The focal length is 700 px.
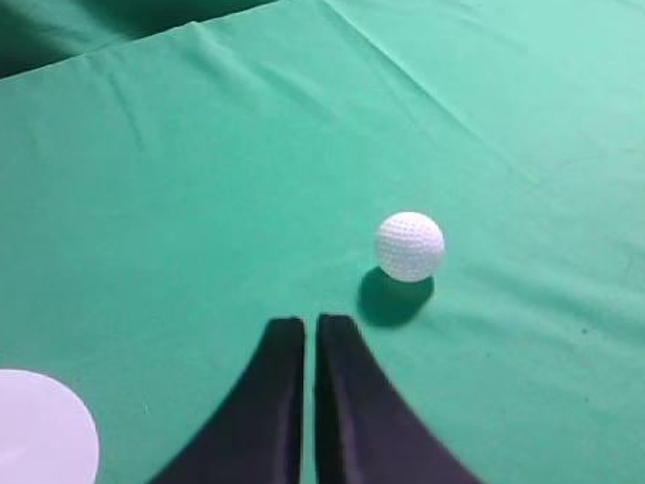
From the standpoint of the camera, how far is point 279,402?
90 millimetres

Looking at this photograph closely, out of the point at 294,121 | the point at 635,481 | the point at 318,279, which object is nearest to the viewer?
the point at 635,481

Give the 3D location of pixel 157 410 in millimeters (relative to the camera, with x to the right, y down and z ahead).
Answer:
(-86, 87, 371)

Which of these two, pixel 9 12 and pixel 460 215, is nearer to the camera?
pixel 460 215

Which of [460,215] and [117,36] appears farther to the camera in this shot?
[117,36]

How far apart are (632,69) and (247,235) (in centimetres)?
34.2

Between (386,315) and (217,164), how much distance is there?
0.626ft

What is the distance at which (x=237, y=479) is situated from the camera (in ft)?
0.241

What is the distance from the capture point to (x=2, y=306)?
432mm

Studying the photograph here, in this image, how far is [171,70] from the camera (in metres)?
0.626

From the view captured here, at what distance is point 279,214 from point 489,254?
139mm

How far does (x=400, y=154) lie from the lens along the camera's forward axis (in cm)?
50.7

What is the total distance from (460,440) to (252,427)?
0.922 ft

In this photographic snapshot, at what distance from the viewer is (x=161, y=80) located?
2.011 ft

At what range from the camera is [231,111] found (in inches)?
22.35

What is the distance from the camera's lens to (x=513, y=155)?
1.621ft

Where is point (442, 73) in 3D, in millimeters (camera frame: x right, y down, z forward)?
(101, -142, 583)

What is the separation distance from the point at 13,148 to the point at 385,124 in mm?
299

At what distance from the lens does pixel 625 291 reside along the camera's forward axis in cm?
40.1

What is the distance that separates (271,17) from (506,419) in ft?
1.557

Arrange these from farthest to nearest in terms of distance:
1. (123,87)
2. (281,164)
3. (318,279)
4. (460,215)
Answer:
(123,87) → (281,164) → (460,215) → (318,279)

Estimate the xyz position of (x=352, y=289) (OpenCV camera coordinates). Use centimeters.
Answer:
(1.8, 2.8, 41.8)
